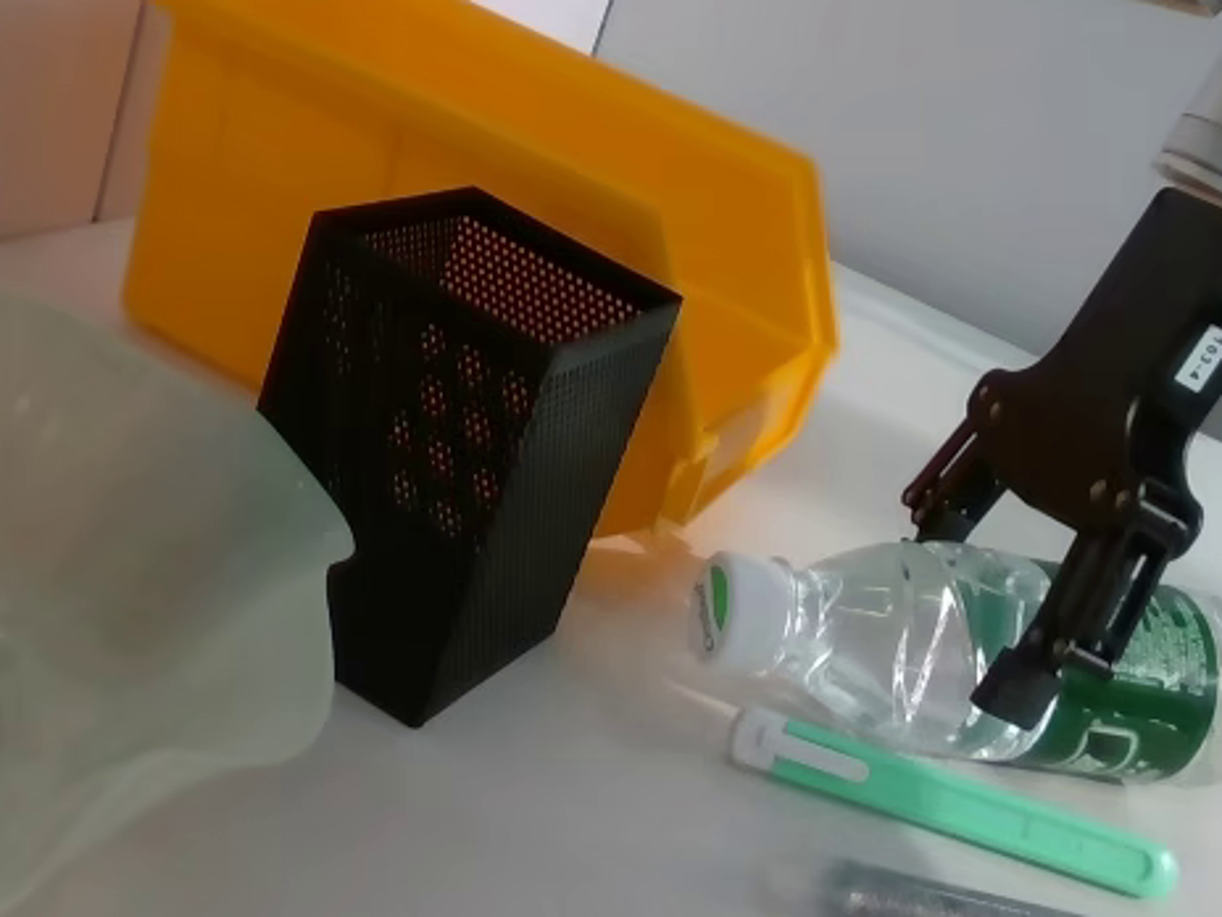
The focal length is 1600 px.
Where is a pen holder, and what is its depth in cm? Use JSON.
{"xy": [467, 357], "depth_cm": 36.3}
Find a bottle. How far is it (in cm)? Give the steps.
Pixel: (888, 633)
Endpoints: (971, 758), (998, 554)
Apparent size = √((998 - 971)² + (758 - 554)²) = 206 px
True size ≈ 5.8 cm
Depth = focal length × true size / apparent size = 1600 × 5.8 / 206 = 45.0 cm
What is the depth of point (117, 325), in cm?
53.7
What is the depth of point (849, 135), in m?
0.919
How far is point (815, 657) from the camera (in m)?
0.438
